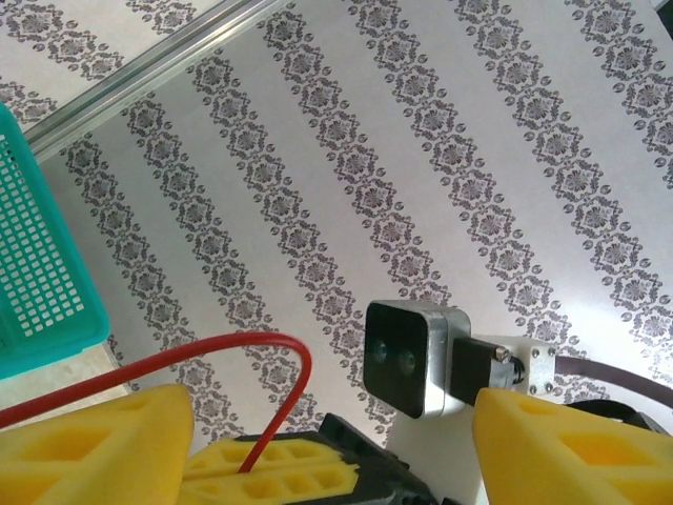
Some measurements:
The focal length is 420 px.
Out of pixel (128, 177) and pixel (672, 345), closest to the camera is pixel (672, 345).
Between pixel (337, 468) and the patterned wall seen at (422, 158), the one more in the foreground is pixel (337, 468).
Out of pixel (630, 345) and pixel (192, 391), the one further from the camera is pixel (192, 391).
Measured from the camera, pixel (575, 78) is 59 centimeters away.
